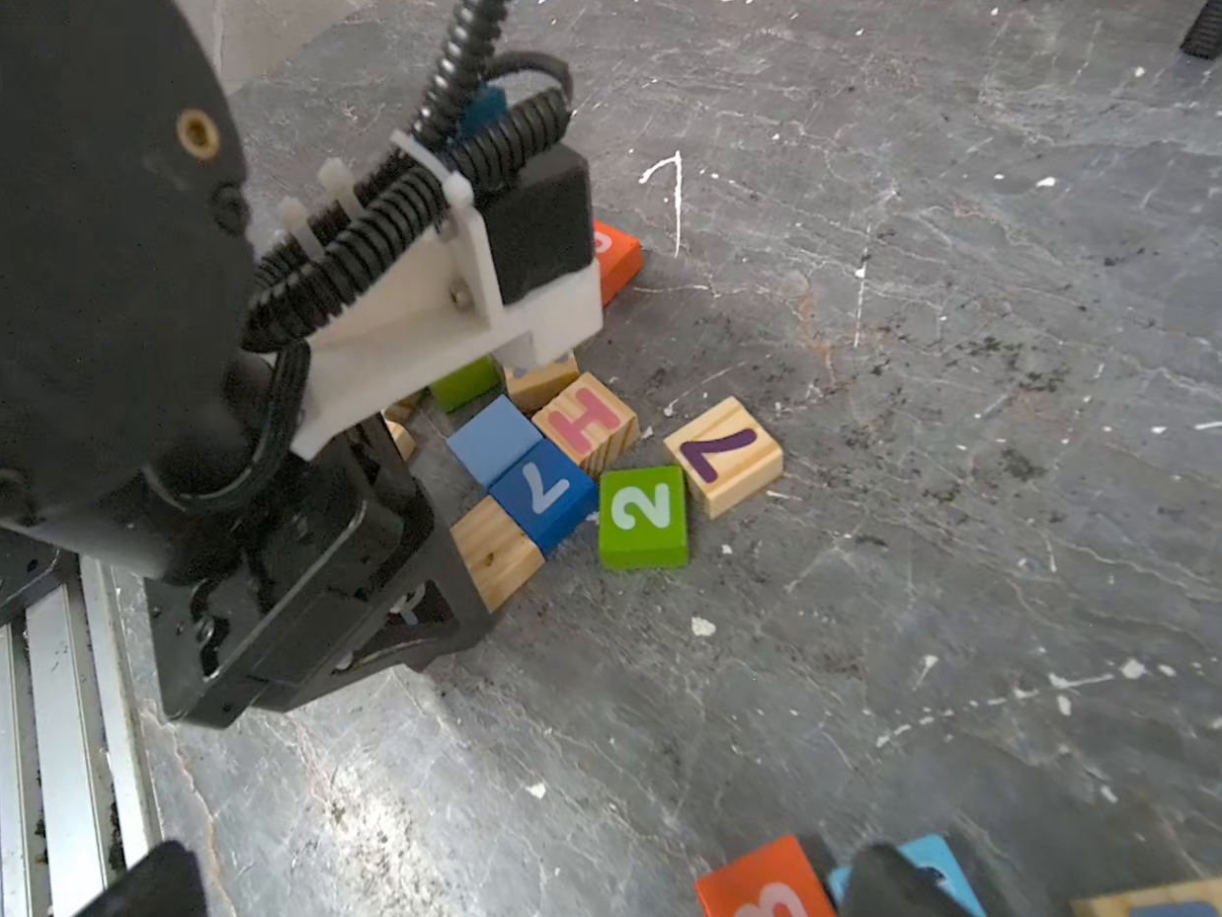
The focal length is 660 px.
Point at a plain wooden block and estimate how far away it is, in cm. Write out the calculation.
Position in the image: (729, 457)
Opposite edges: (700, 415), (752, 494)
Apparent size = √((752 − 700)² + (494 − 415)²) = 95 px
True size ≈ 3.2 cm
Distance from the camera = focal length × true size ÷ apparent size = 660 × 3.2 ÷ 95 = 22.2 cm
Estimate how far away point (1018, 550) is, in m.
0.201
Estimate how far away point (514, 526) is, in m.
0.239
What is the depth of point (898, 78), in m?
0.313
